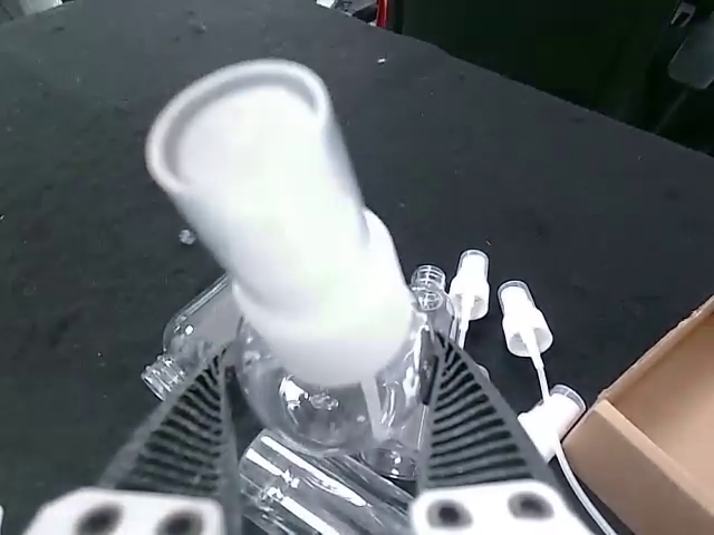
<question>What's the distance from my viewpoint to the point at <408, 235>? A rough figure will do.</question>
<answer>0.32 m</answer>
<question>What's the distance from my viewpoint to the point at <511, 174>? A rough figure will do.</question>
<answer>0.35 m</answer>
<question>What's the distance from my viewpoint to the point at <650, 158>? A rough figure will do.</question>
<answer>0.37 m</answer>
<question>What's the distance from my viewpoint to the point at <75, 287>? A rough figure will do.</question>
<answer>0.29 m</answer>
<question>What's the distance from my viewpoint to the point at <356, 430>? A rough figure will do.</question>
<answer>0.12 m</answer>
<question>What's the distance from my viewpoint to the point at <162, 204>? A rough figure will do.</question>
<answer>0.33 m</answer>
